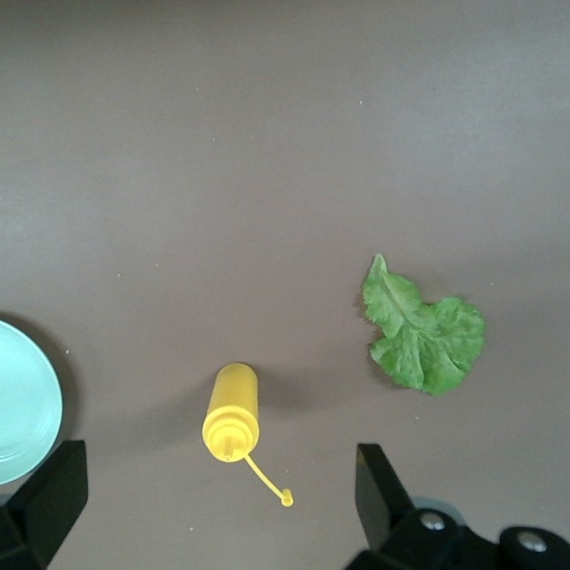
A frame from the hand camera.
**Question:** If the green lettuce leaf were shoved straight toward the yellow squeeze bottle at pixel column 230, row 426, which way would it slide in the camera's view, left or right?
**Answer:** Left

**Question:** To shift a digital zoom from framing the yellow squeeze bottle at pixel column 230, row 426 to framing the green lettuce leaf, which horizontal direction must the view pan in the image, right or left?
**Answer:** Right

